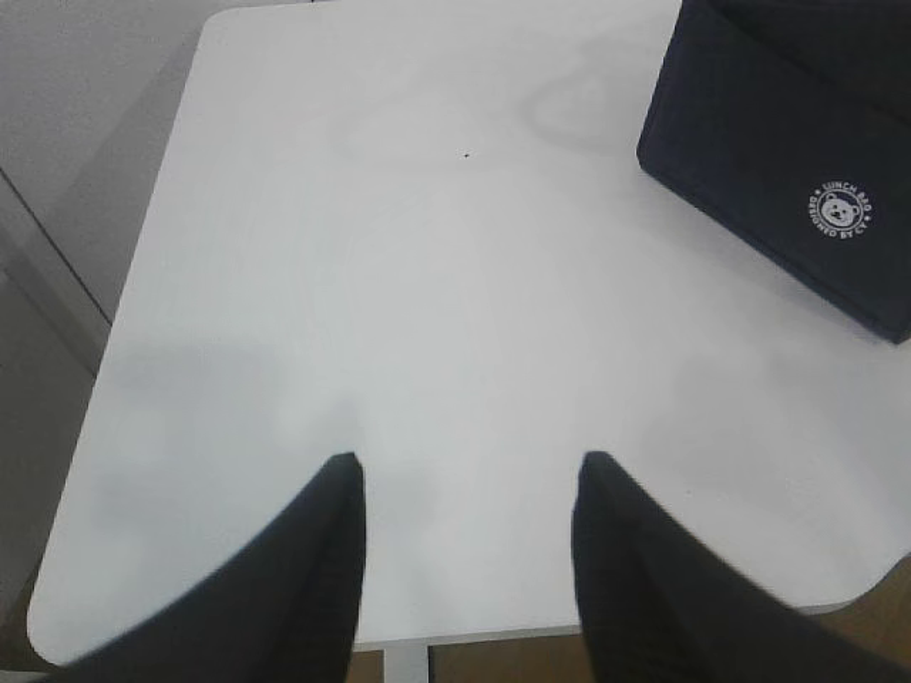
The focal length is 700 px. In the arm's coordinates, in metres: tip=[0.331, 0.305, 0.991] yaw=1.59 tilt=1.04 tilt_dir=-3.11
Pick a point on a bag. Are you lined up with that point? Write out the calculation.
Bag: at (769, 128)
Going straight down, the gripper lands: below the picture
Error right in the picture ≈ 0.155 m
Error up in the picture ≈ 0.255 m
Picture right, in the arm's axes = (cos(yaw), sin(yaw)) = (cos(1.59), sin(1.59)) = (-0.019, 1.000)
Picture up, in the arm's axes = (-sin(yaw), cos(yaw)) = (-1.000, -0.019)
Move = error right * picture right + error up * picture up = 0.155 * (-0.019, 1.000) + 0.255 * (-1.000, -0.019) = (-0.258, 0.150) m
New position = tip + move = (0.331, 0.305) + (-0.258, 0.150) = (0.073, 0.455) m
Distance to move = sqrt((-0.258)^2 + 0.150^2) = 0.298 m
Lined up (within 0.02 m)? 0.298 >= 0.02, so no
